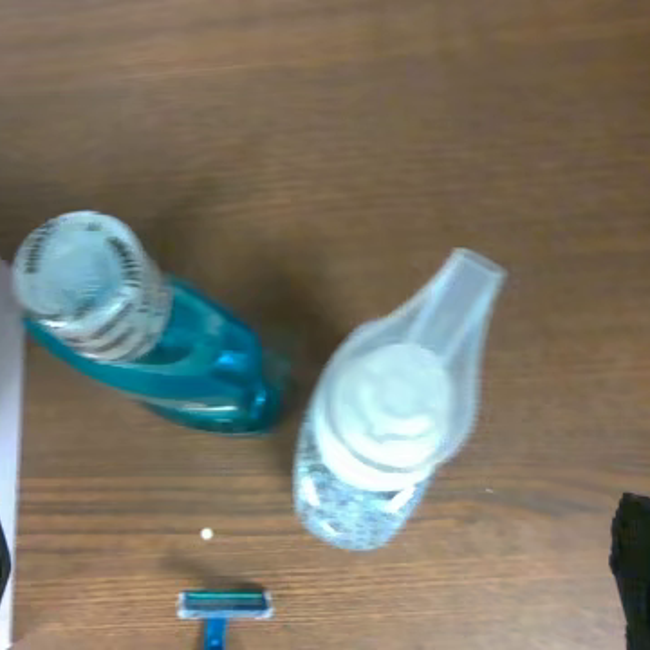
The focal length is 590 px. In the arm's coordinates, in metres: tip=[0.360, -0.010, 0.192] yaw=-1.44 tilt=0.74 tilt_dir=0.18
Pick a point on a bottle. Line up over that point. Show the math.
Bottle: at (389, 423)
Where the gripper would land: (298, 524)
Offset right in the image ≈ 0.022 m
Offset up in the image ≈ 0.024 m
Image right, in the arm's axes = (cos(yaw), sin(yaw)) = (cos(-1.44), sin(-1.44)) = (0.130, -0.991)
Image up, in the arm's axes = (-sin(yaw), cos(yaw)) = (0.991, 0.130)
Move = offset right × image right + offset up × image up = 0.022 × (0.130, -0.991) + 0.024 × (0.991, 0.130) = (0.027, -0.019) m
Goal = tip + move = (0.360, -0.010) + (0.027, -0.019) = (0.387, -0.029) m
Length of the move = √(0.027² + (-0.019)²) = 0.033 m
Lined up already (within 0.02 m)? 0.033 ≥ 0.02, so no
